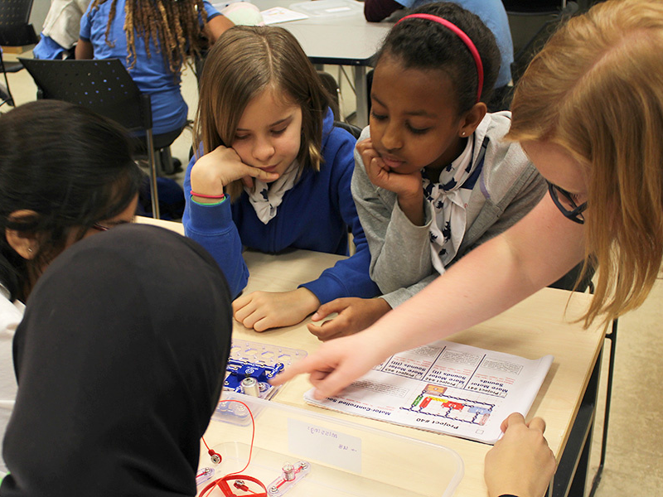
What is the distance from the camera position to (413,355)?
1113 mm

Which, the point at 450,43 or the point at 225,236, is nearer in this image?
the point at 450,43

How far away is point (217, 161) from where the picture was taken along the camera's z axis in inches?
55.2

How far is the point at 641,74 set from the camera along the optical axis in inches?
26.0

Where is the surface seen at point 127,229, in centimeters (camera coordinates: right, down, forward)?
(-14, -1, 46)

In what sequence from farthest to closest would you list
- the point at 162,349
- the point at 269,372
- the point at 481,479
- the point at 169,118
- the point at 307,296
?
the point at 169,118
the point at 307,296
the point at 269,372
the point at 481,479
the point at 162,349

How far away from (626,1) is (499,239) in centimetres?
43

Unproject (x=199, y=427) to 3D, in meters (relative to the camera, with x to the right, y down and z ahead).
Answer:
(-0.09, 0.13, 0.47)

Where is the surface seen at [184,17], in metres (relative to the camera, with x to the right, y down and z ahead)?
(-0.61, -0.97, 2.80)

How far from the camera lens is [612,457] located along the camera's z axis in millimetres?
1834

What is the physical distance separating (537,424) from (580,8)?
11.7ft

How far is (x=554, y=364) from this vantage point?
3.52 ft

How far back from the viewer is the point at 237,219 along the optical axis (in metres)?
1.63

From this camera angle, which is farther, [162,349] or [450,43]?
[450,43]

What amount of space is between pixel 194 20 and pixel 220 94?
1.62 meters

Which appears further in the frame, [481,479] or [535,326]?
[535,326]

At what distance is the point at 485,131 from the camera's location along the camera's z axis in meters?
1.24

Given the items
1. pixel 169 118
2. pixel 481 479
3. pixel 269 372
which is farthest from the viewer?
pixel 169 118

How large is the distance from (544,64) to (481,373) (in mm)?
506

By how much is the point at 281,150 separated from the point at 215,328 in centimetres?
101

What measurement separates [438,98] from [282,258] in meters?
0.59

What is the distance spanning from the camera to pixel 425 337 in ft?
3.42

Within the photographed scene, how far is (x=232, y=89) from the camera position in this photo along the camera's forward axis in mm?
1364
